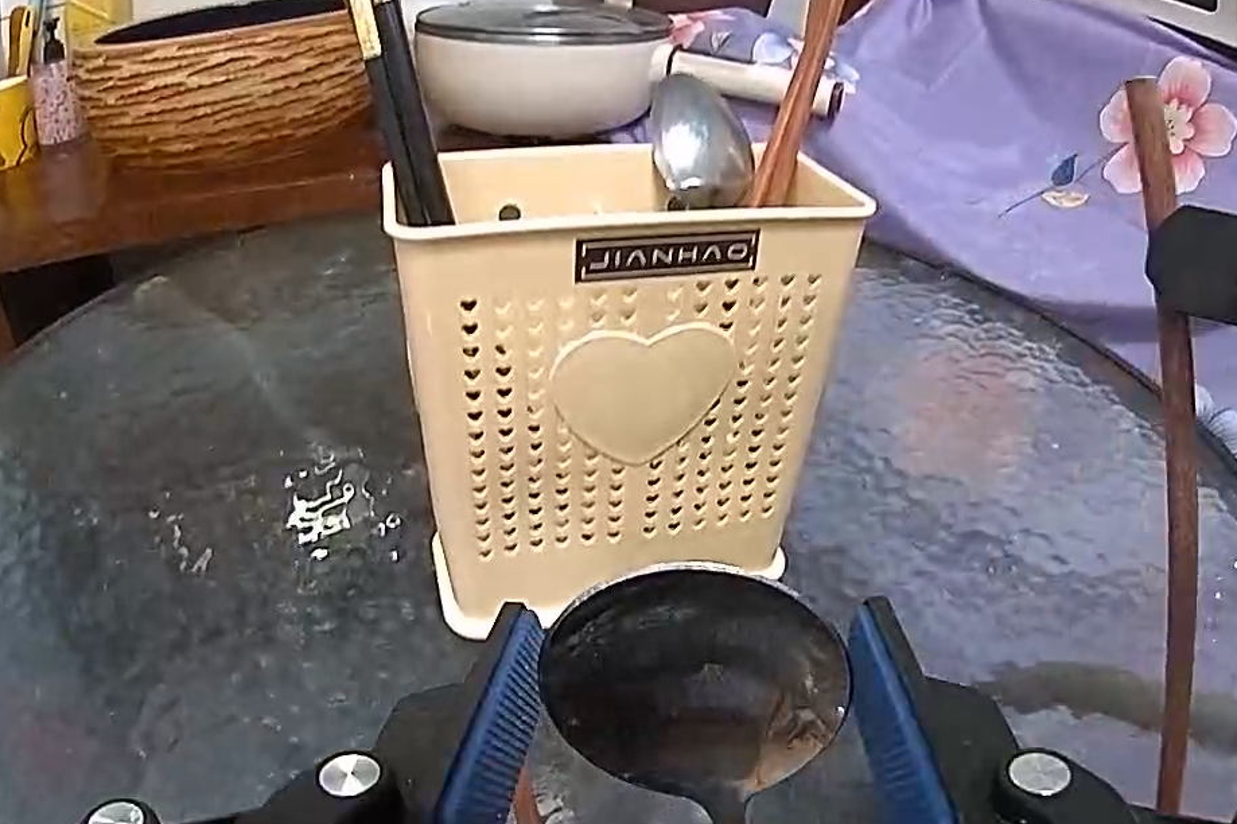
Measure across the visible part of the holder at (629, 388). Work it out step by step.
Physical size ~ 13.1 cm
Opposite edges: (416, 402), (834, 340)
Size in pixels = sqrt((834 - 416)**2 + (402 - 340)**2) = 423 px
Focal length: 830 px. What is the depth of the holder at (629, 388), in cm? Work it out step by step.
Depth = focal length * physical size / size in pixels = 830 * 13.1 / 423 = 25.7 cm
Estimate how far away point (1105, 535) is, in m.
0.371
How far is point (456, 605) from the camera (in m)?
0.286
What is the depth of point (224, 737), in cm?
23.1
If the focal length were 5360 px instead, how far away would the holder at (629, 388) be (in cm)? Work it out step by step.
Depth = focal length * physical size / size in pixels = 5360 * 13.1 / 423 = 166.0 cm
